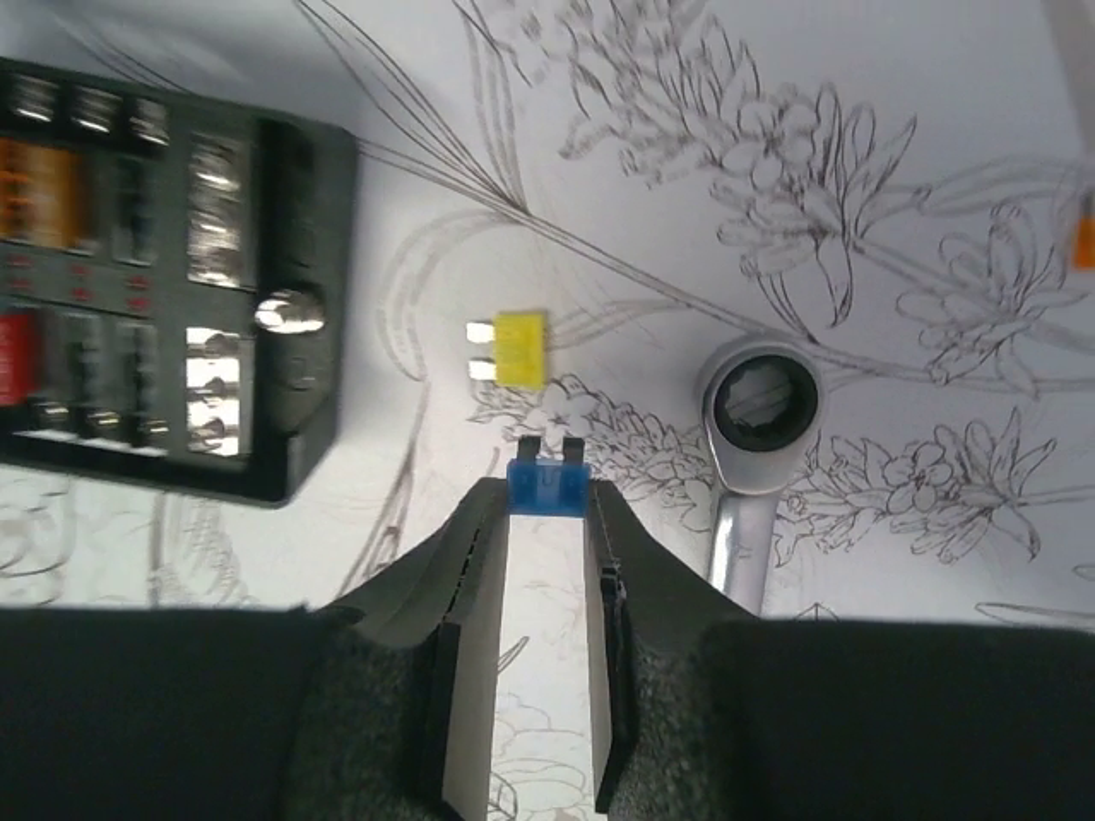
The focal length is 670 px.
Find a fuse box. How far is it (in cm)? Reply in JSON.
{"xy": [156, 283], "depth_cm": 14.4}
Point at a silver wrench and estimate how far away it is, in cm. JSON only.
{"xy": [763, 402], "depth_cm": 17.7}
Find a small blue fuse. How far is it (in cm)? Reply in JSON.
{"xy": [548, 484], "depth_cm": 14.4}
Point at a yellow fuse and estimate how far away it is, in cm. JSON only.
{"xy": [514, 348], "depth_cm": 17.3}
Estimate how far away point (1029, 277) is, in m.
0.168
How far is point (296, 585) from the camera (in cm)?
19.9
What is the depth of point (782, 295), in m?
0.170
